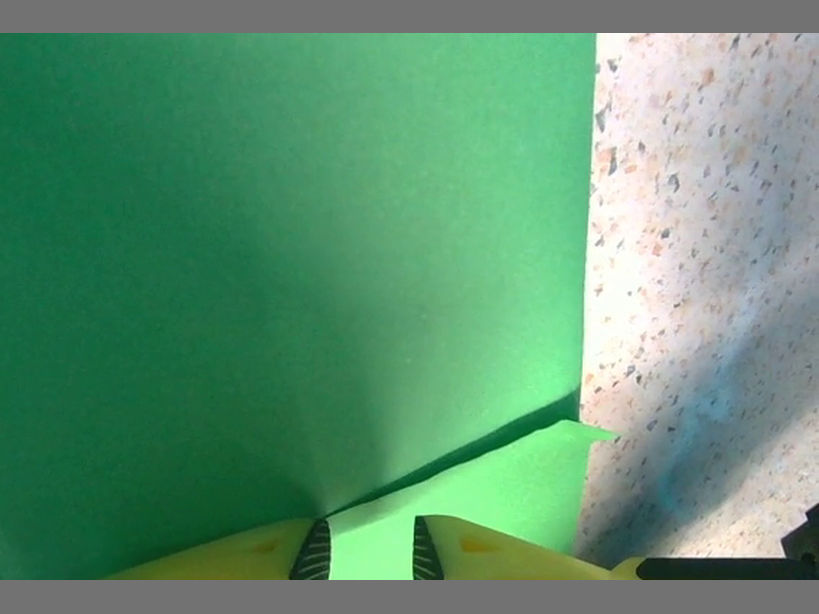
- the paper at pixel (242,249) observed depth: 2.7 in
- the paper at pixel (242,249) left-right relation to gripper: left
